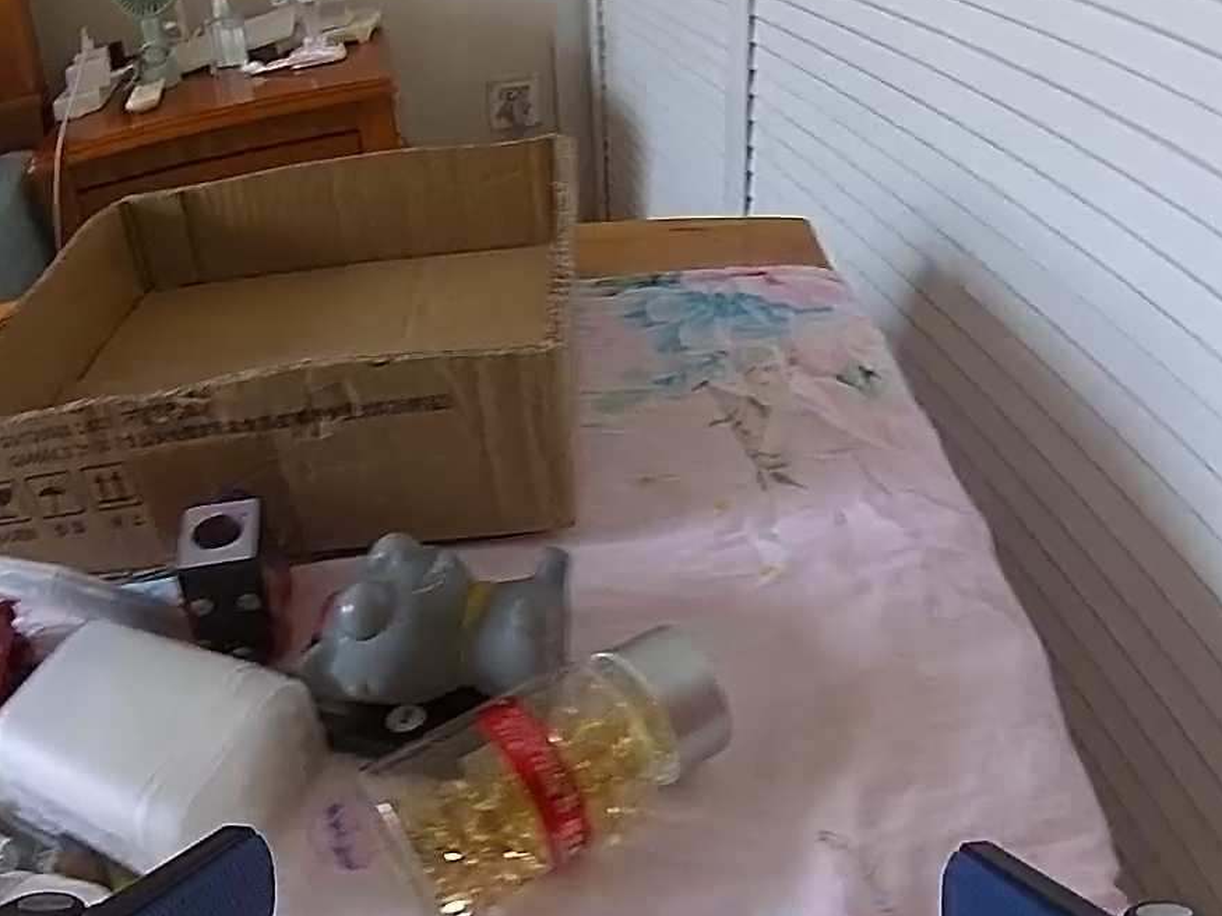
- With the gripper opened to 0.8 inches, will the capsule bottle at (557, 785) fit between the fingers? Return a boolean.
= False
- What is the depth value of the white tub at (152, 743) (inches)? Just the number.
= 10.0
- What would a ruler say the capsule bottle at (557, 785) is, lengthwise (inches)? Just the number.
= 3.7
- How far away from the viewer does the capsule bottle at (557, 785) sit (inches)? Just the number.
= 9.7
